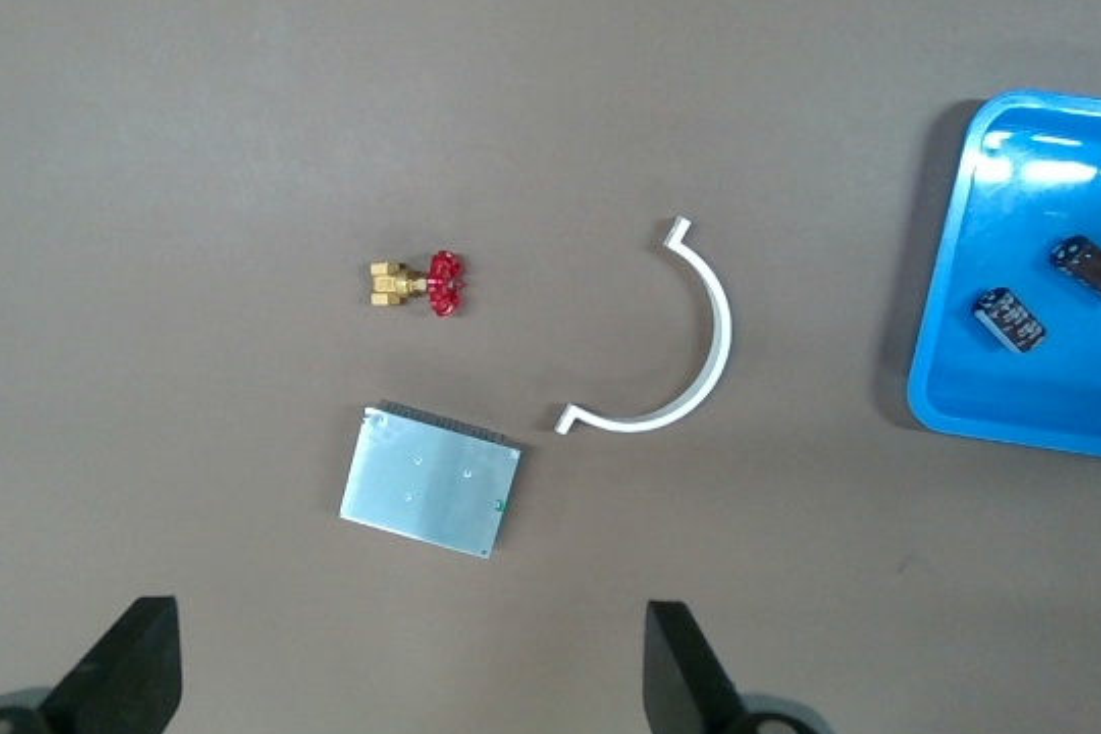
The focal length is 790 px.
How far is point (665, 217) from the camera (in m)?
0.638
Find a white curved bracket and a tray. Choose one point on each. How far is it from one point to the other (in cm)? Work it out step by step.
White curved bracket: at (720, 347), depth ≈ 62.8 cm
Tray: at (1032, 172), depth ≈ 61.1 cm
Difference across the image ≈ 27.6 cm
Depth difference = 62.8 − 61.1 = 1.7 cm
Distance = √(difference across the image² + depth difference²) = √(27.6² + 1.7²) = 27.7 cm
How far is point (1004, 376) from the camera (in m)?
0.638
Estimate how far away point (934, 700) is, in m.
0.685
